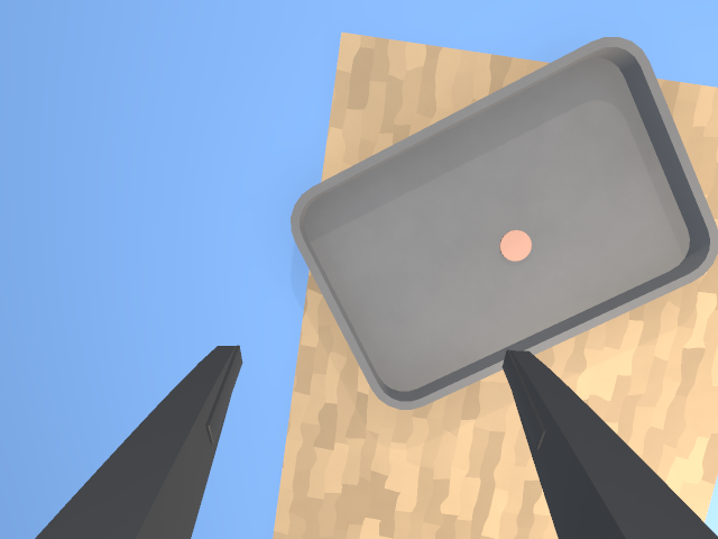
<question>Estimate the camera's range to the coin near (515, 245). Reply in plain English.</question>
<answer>From the viewpoint of this photo, the coin near (515, 245) is 27.4cm away.</answer>
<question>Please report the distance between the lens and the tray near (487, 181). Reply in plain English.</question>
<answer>The tray near (487, 181) is at a depth of 27.2cm.</answer>
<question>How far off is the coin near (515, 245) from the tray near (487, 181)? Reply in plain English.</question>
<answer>The coin near (515, 245) lies at a distance from the tray near (487, 181) of about 4.7cm.</answer>
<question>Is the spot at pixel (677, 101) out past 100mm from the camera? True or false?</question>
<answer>true</answer>
